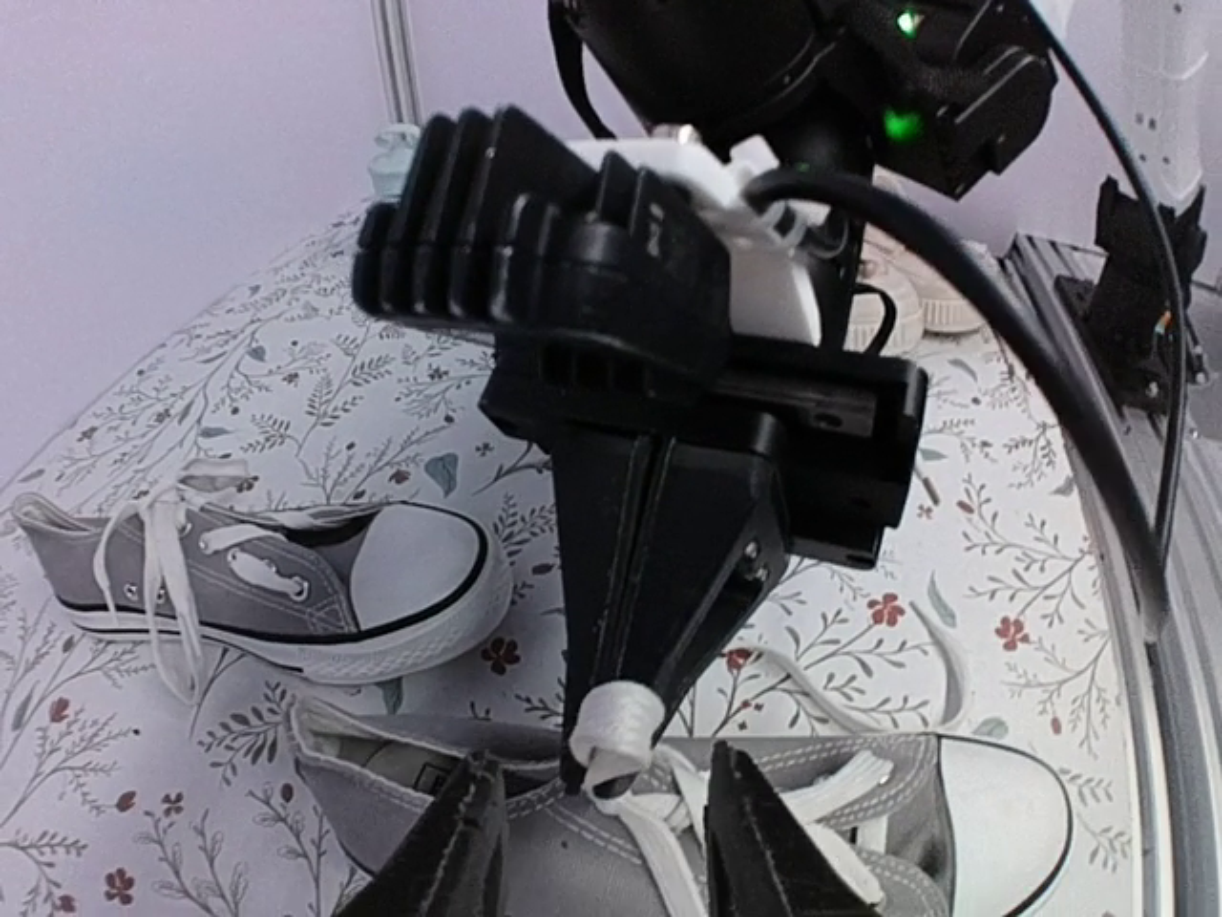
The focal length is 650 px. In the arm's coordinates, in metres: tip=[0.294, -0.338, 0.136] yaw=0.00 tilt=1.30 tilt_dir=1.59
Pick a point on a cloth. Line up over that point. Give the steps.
Cloth: pixel (146, 803)
Where the gripper would land: (622, 877)
Error right in the picture ≈ -0.200 m
Error up in the picture ≈ 0.015 m
Picture right, in the arm's axes = (cos(yaw), sin(yaw)) = (cos(0.00), sin(0.00)) = (1.000, 0.000)
Picture up, in the arm's axes = (-sin(yaw), cos(yaw)) = (0.000, 1.000)
Move = error right × picture right + error up × picture up = -0.200 × (1.000, 0.000) + 0.015 × (0.000, 1.000) = (-0.200, 0.015) m
New position = tip + move = (0.294, -0.338) + (-0.200, 0.015) = (0.094, -0.323) m
Length of the move = √((-0.200)² + 0.015²) = 0.201 m
Lined up to begin with (within 0.02 m)? 0.201 ≥ 0.02, so no
